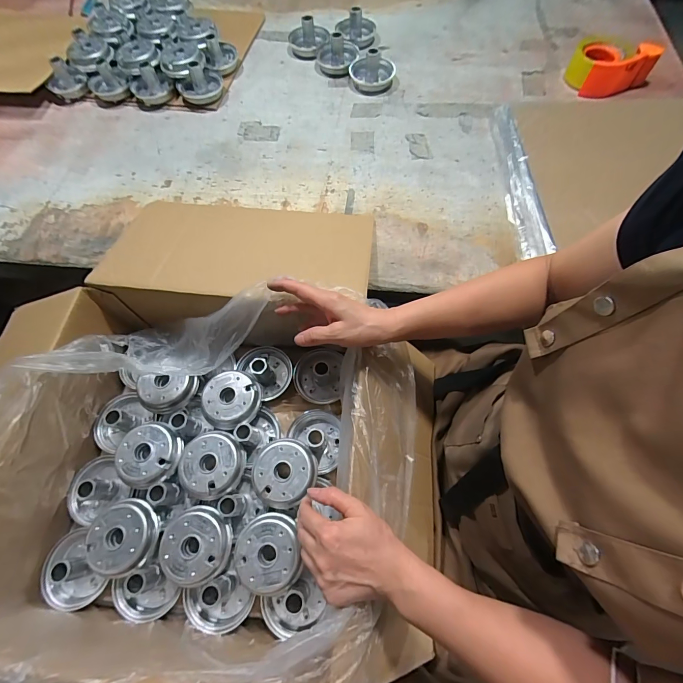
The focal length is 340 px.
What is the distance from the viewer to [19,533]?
0.43 metres

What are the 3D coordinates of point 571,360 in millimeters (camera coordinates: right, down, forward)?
(198, 16, 297)

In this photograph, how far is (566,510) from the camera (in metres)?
0.27

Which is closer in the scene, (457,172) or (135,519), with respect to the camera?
(135,519)

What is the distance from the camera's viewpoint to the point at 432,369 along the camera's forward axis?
60.3 centimetres

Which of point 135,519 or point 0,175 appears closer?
point 135,519

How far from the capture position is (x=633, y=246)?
28.1 cm

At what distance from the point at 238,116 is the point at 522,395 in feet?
2.54

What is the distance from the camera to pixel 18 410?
41.6cm

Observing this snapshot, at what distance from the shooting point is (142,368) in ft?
1.57

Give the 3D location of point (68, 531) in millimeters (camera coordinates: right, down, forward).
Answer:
(-388, 270, 491)

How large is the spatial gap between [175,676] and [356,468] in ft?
0.82

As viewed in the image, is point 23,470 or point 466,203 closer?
point 23,470

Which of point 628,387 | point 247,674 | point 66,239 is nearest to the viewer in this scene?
point 628,387

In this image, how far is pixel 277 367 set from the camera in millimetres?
595

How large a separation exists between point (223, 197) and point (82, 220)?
10.13 inches

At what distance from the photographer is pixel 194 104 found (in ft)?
2.48

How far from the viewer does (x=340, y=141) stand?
0.70m

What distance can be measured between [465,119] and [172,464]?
0.85 m

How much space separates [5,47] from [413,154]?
105.7cm

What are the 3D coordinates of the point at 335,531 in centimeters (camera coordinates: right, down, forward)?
(-0.6, 18.2, 33.1)

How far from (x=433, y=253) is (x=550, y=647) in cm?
49.2

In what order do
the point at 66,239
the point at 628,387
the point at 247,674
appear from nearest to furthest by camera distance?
the point at 628,387
the point at 247,674
the point at 66,239
